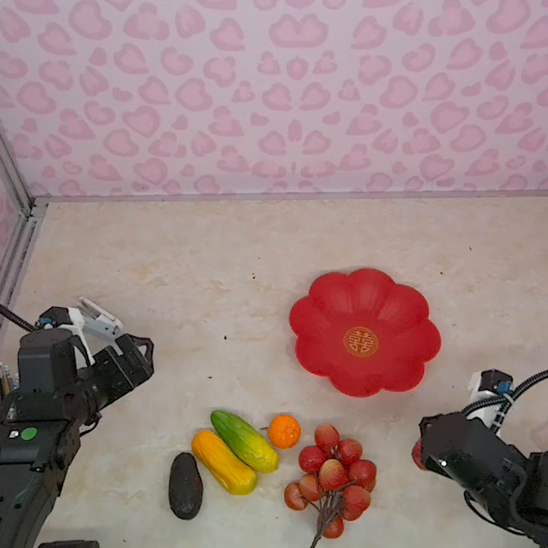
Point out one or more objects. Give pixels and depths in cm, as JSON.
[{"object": "red lychee bunch fake fruit", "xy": [335, 481], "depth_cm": 76.6}]
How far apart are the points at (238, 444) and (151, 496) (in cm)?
14.9
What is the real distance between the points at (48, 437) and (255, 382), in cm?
44.5
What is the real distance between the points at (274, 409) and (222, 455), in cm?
12.3
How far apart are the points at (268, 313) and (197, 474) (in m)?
0.318
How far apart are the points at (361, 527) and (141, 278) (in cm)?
58.8
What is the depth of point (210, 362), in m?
0.983
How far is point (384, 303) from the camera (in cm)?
103.5
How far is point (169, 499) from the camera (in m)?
0.809
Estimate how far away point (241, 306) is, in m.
1.060
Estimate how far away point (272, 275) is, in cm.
110.1
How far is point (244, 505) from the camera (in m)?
0.832
